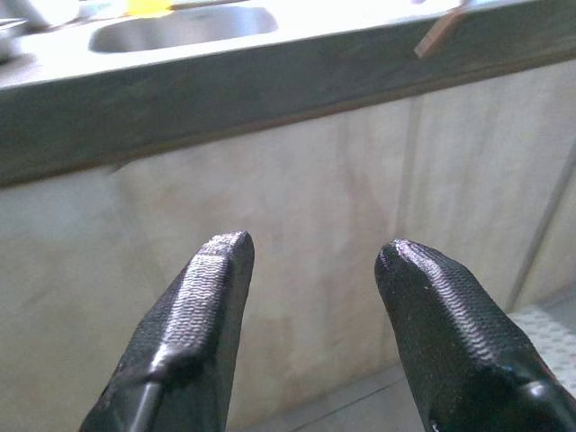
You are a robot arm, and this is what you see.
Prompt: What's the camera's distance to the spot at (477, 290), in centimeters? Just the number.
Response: 7.0

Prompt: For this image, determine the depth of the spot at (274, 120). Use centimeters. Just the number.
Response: 41.1

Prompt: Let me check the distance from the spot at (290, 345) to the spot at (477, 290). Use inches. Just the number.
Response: 26.0

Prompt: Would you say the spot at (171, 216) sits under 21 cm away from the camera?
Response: No.

